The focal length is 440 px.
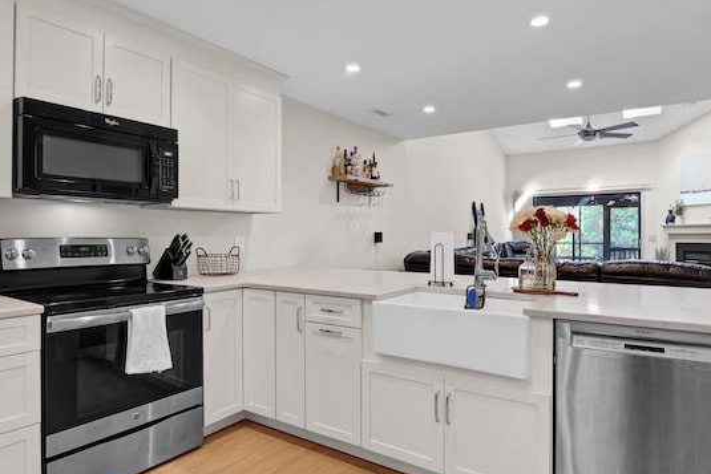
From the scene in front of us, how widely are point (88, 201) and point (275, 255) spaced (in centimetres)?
156

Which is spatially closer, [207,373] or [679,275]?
[207,373]

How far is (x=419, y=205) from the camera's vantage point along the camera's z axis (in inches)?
241

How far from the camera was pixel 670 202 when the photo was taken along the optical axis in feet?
25.5

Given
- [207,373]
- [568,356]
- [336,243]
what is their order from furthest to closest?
[336,243]
[207,373]
[568,356]

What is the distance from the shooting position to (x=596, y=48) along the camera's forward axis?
2760 millimetres

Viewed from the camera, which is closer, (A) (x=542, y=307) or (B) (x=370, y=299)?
(A) (x=542, y=307)

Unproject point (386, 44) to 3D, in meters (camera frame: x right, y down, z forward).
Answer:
(0.20, -1.24, 2.81)

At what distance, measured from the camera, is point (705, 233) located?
6625 mm

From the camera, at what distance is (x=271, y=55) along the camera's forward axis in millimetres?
3005

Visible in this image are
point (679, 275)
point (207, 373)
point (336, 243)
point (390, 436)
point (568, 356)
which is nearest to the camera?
point (568, 356)

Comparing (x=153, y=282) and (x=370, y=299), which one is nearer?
(x=370, y=299)

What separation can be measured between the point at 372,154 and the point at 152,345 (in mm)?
3434

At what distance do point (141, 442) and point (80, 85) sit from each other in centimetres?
179

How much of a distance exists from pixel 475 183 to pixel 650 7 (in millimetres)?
6034

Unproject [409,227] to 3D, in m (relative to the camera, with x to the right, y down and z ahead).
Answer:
(0.75, -0.12, 5.87)

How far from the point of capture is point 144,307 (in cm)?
219

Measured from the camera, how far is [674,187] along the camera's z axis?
7659mm

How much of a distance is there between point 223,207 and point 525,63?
2317mm

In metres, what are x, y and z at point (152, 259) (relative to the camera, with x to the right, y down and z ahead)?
(-1.29, 0.14, 2.88)

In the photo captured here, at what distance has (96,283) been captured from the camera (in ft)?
8.33

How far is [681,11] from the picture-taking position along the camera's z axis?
7.47ft

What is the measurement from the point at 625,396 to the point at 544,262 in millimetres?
737
